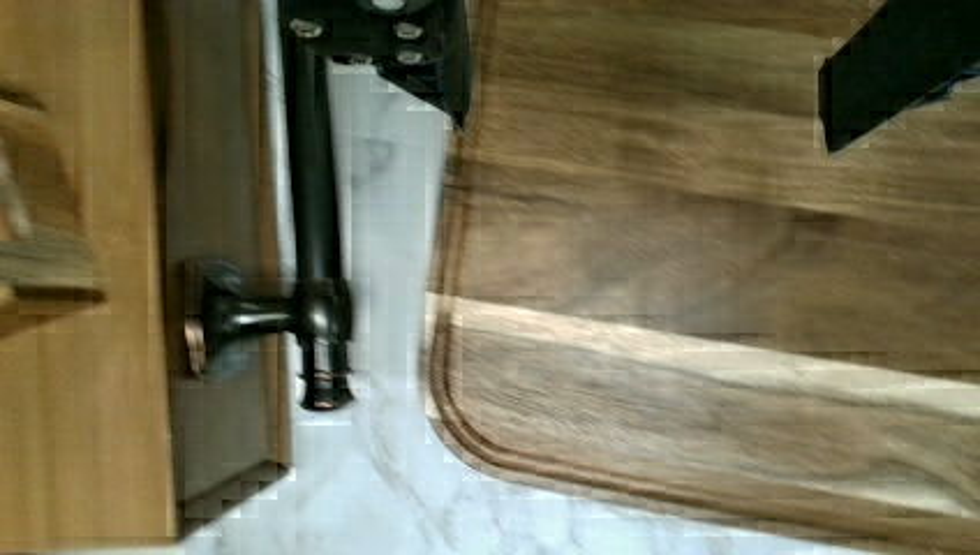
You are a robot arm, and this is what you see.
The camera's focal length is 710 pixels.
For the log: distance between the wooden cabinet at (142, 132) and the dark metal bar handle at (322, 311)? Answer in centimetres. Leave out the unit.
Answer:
9.8
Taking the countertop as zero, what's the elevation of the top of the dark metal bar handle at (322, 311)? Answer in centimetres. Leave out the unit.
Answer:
8.3
